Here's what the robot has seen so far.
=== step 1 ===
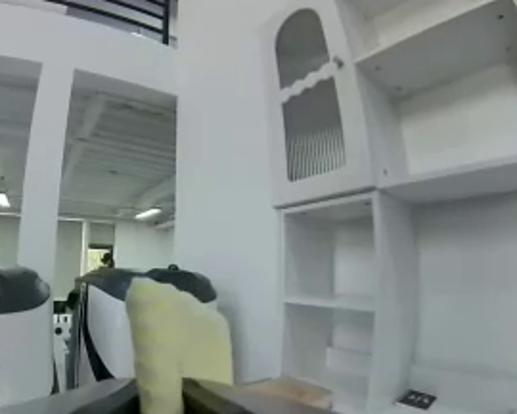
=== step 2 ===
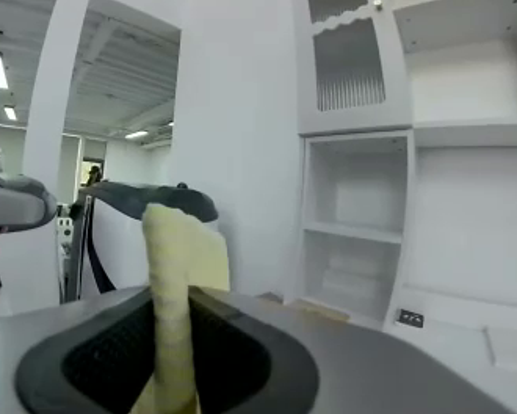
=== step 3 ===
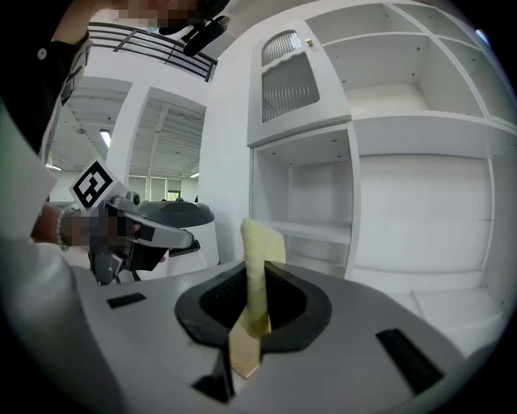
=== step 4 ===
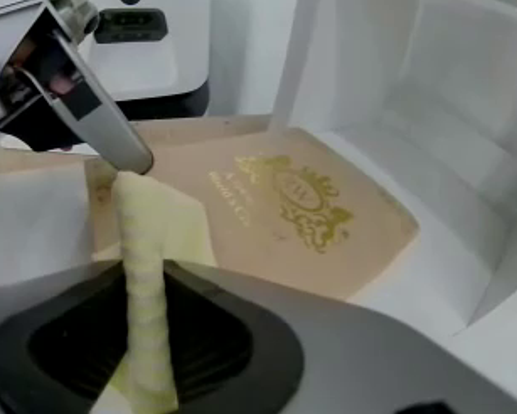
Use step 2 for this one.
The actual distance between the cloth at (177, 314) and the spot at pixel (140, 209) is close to 73 centimetres.
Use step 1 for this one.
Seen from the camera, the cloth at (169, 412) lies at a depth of 8 centimetres.
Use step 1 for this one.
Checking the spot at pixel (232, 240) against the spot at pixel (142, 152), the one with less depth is the spot at pixel (232, 240).
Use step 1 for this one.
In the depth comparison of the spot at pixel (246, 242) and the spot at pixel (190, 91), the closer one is the spot at pixel (246, 242).
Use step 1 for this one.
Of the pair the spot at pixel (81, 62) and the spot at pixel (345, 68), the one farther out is the spot at pixel (81, 62).
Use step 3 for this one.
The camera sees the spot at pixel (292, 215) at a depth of 56 centimetres.
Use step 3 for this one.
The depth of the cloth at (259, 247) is 10 centimetres.
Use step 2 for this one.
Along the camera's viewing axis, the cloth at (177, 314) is 9 centimetres out.
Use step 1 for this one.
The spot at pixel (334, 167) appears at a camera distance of 73 centimetres.
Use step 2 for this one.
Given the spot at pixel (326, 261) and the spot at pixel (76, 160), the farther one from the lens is the spot at pixel (76, 160).
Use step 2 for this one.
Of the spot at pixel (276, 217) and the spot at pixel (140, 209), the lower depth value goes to the spot at pixel (140, 209).
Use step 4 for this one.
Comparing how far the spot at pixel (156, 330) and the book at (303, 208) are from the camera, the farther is the book at (303, 208).
